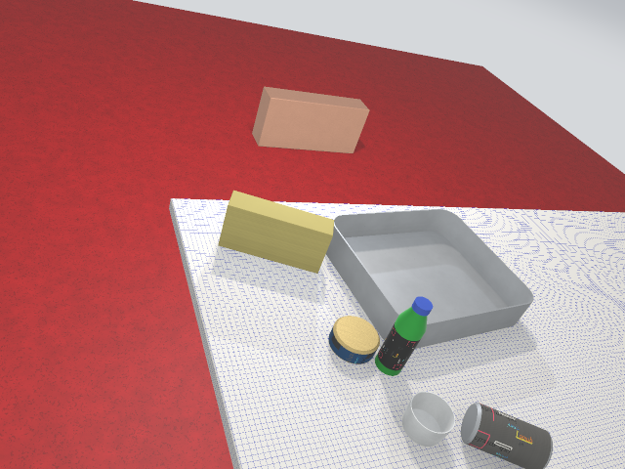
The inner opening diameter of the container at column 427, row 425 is 0.070 meters.
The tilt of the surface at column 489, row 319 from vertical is 0°.
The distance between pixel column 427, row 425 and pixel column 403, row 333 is 0.149 meters.
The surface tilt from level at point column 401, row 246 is 0°.
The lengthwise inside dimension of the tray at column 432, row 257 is 0.352 meters.
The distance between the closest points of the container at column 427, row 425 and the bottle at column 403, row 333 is 0.062 meters.
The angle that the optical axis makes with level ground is 35°.
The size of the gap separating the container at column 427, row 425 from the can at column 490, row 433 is 0.027 meters.
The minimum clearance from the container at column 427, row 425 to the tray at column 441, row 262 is 0.118 meters.
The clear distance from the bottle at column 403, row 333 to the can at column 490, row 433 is 0.119 meters.
